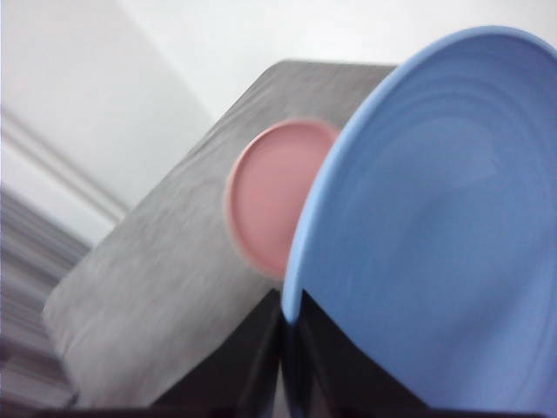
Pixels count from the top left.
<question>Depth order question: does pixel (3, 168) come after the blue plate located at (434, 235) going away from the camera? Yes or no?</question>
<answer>Yes.</answer>
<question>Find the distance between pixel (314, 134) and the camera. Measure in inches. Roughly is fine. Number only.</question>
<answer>19</answer>
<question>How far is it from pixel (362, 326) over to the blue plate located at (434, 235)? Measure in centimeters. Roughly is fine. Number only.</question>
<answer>5</answer>
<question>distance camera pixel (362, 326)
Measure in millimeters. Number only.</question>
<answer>141</answer>
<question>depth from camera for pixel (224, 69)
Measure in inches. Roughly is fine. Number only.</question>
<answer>48</answer>
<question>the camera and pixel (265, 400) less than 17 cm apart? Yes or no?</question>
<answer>Yes.</answer>
